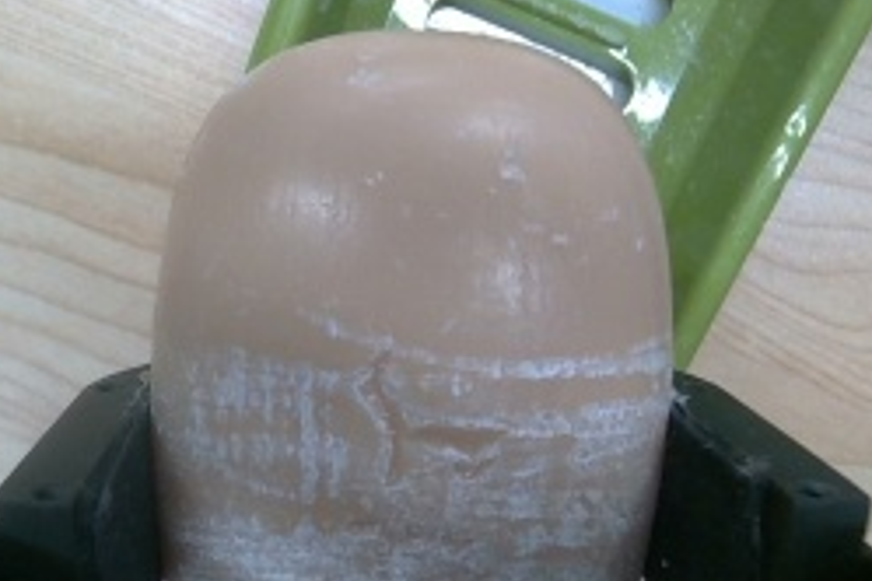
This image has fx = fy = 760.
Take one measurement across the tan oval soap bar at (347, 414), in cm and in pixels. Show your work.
True span ≈ 5.3 cm
Edges: (155, 414), (667, 414)
Apparent span = 667 - 155 = 512 px
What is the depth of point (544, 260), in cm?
6.7
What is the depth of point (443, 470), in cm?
7.0
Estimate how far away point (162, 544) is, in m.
0.084
